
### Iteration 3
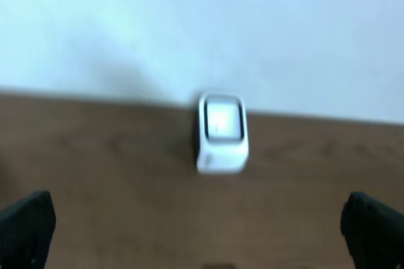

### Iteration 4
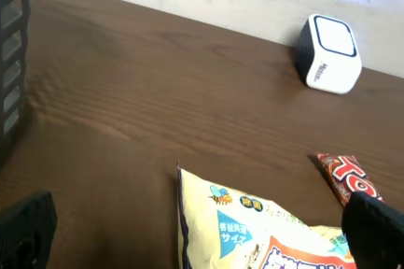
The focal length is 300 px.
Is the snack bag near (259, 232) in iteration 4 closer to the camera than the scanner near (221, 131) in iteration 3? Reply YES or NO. YES
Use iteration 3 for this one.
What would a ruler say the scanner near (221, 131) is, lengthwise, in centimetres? 14.4 centimeters
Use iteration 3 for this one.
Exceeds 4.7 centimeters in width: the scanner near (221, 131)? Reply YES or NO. YES
